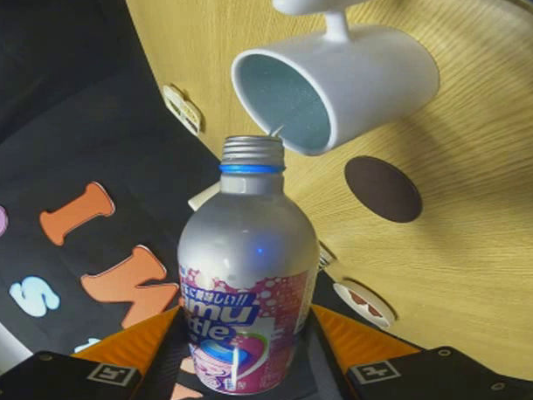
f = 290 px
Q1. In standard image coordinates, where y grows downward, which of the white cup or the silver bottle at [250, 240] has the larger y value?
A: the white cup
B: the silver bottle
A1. B: the silver bottle

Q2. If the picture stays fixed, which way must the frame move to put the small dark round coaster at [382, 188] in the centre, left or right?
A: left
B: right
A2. B: right

